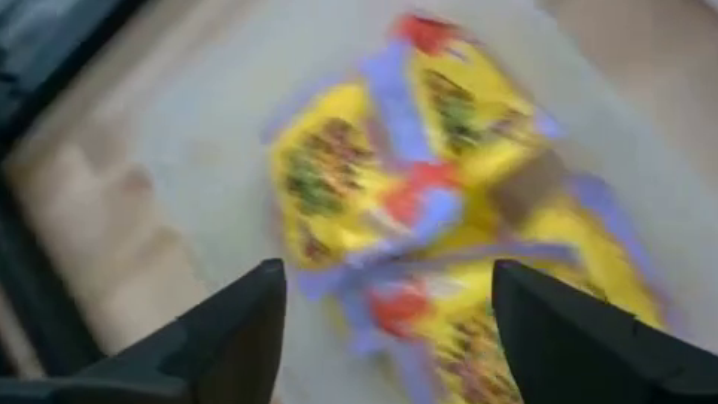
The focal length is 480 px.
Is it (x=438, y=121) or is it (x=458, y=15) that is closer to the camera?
(x=438, y=121)

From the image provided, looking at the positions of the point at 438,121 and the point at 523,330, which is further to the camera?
the point at 438,121

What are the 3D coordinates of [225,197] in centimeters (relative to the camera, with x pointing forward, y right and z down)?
(22.9, -6.4, -0.2)

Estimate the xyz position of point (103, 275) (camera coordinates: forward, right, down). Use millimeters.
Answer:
(247, -133, 38)

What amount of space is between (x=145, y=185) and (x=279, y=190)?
83 mm

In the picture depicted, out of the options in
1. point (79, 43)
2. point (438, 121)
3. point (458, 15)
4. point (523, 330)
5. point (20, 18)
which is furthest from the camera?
point (20, 18)

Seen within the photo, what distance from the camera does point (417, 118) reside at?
0.589ft

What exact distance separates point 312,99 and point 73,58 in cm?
13.3

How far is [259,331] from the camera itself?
8.4cm

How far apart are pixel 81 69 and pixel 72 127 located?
3.2 centimetres

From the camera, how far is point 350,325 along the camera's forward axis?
19.9 centimetres

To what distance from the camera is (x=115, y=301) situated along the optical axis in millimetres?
244

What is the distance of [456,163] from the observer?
173 mm

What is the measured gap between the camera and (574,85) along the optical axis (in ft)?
0.623

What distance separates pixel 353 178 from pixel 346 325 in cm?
6.2

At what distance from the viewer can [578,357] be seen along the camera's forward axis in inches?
2.94

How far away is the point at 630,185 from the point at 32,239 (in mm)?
287

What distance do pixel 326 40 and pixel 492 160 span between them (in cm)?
9.9

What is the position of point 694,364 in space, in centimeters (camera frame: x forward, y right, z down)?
(6.3, 4.3, 2.1)

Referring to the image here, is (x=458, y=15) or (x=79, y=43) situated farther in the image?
(x=79, y=43)

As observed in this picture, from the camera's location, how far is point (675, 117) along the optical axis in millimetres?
181

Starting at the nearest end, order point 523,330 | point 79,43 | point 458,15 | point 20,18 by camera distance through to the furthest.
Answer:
point 523,330
point 458,15
point 79,43
point 20,18

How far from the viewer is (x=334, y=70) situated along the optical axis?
0.711 feet
